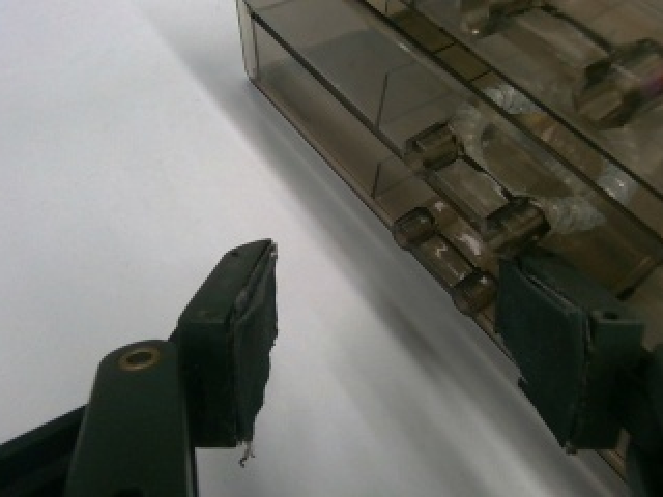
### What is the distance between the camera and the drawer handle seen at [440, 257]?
I'd say 12.8cm.

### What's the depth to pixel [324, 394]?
It's 12.7cm away.

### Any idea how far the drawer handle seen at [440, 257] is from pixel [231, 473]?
About 8.0cm, straight-line.

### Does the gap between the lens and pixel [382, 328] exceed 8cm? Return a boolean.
True

